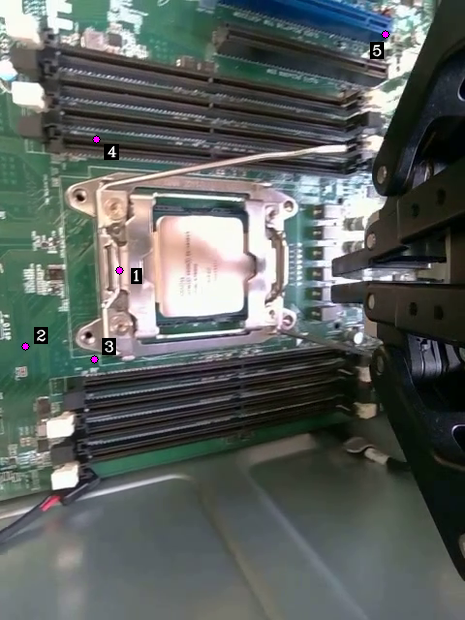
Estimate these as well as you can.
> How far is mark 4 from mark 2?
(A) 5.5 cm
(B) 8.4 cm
(B) 8.4 cm
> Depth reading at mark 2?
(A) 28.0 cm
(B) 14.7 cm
(B) 14.7 cm
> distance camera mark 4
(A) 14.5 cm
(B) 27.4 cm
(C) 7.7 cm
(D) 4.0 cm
(A) 14.5 cm
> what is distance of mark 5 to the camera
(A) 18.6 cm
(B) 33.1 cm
(A) 18.6 cm
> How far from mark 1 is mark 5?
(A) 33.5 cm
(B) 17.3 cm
(B) 17.3 cm
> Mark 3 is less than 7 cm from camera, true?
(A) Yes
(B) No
(B) No
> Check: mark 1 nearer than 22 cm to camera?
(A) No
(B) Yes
(B) Yes
